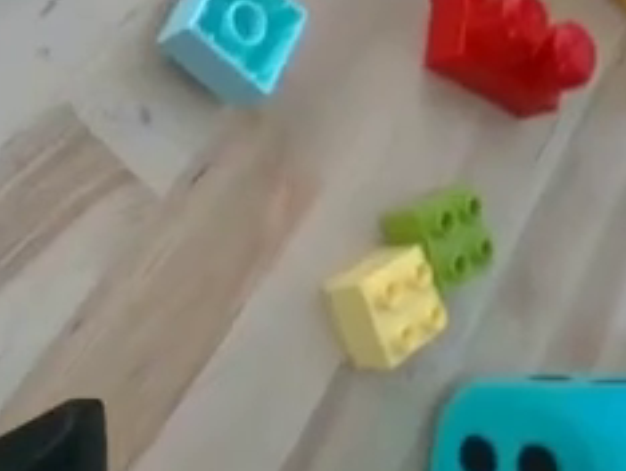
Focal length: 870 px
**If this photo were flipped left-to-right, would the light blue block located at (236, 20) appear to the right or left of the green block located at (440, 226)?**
Right.

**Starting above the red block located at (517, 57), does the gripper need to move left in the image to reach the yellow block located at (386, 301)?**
Yes.

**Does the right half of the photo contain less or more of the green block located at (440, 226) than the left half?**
More.

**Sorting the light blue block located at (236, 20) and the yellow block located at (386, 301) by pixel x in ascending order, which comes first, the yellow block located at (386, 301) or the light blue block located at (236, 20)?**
The light blue block.

